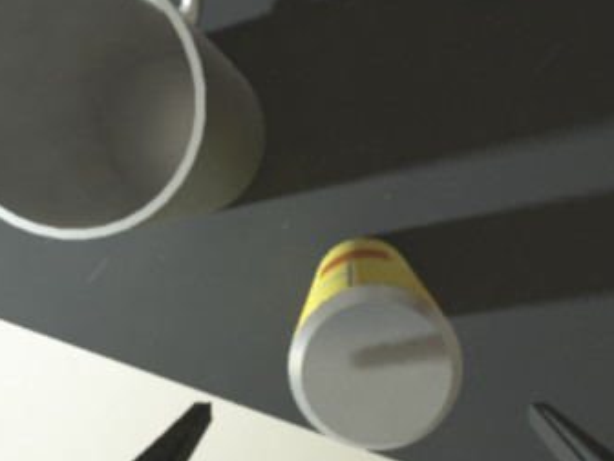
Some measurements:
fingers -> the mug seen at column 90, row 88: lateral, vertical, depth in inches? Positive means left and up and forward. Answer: (5, 4, 5)
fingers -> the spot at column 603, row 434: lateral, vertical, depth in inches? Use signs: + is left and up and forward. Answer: (-6, -3, 6)
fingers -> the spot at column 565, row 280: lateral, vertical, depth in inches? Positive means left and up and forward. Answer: (-5, 0, 6)
